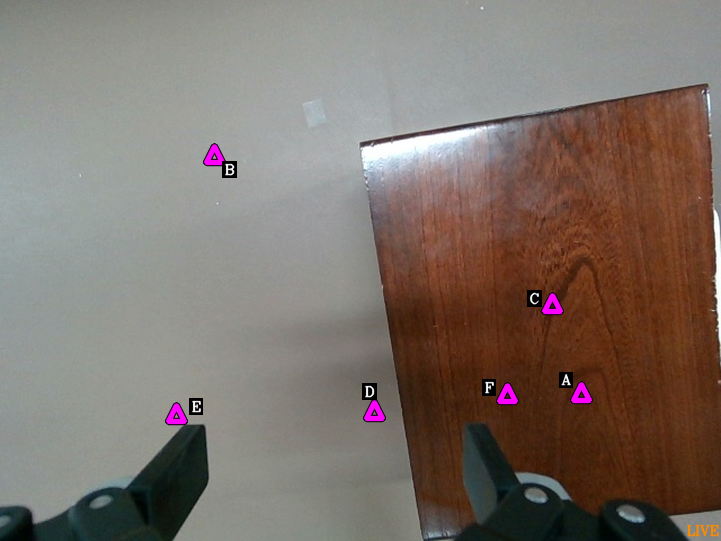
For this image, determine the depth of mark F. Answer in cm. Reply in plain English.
Close to 35.6 centimetres.
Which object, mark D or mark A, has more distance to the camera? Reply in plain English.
That's mark D.
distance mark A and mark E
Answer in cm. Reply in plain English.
51.2 centimetres or so.
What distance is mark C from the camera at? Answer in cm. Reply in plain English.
That's 34.3 centimetres.
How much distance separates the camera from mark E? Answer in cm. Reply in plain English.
The camera is 60.1 centimetres from mark E.
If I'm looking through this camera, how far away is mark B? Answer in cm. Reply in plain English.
The camera is 54.7 centimetres from mark B.
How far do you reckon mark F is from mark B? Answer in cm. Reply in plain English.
It's about 43.8 centimetres.
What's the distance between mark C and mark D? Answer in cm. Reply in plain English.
Just about 31.9 centimetres.
